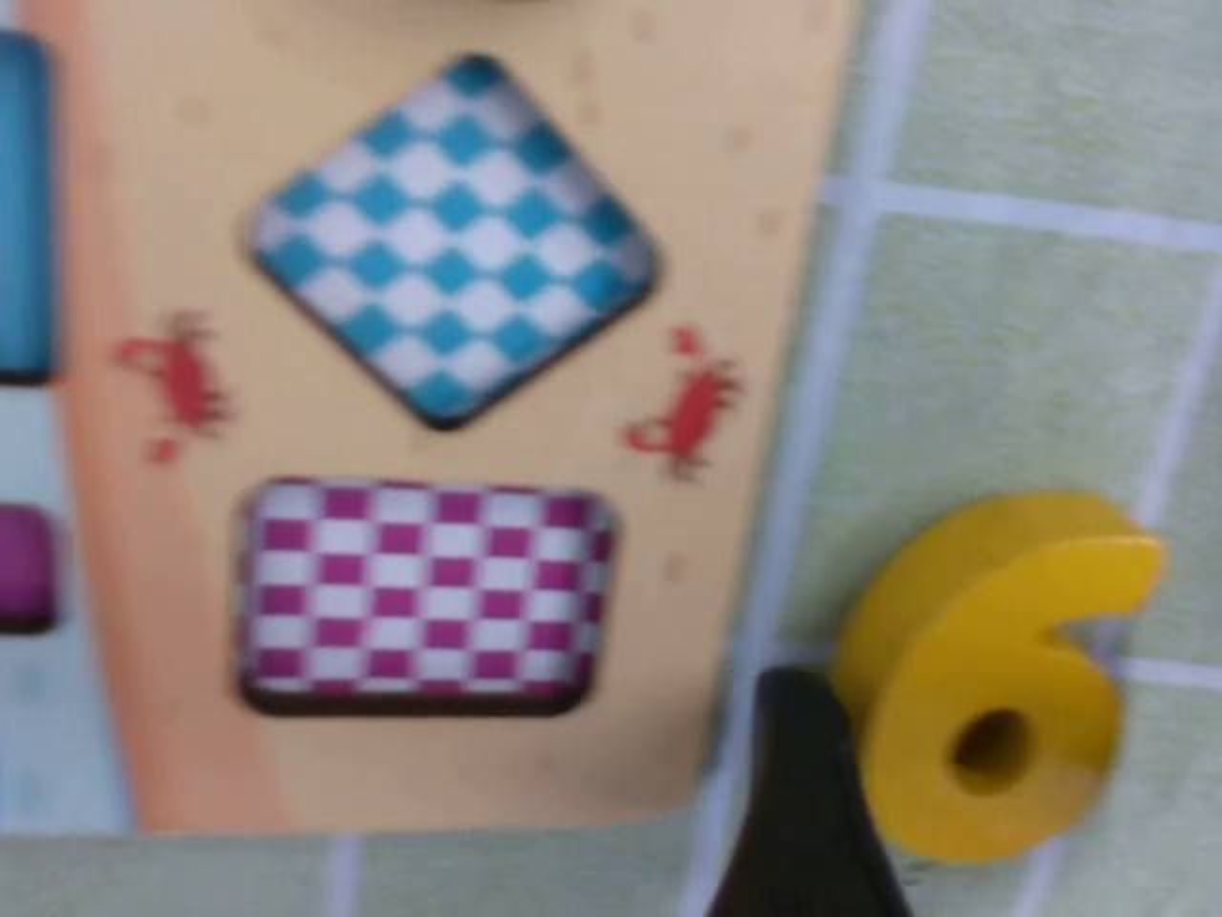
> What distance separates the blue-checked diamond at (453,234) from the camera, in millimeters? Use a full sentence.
From the viewpoint of this photo, the blue-checked diamond at (453,234) is 100 millimeters away.
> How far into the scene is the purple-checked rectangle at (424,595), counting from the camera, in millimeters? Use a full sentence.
Measured from the camera, the purple-checked rectangle at (424,595) is 113 millimeters away.
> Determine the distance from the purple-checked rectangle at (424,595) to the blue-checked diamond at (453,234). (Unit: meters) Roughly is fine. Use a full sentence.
From the purple-checked rectangle at (424,595) to the blue-checked diamond at (453,234) it is 0.04 meters.
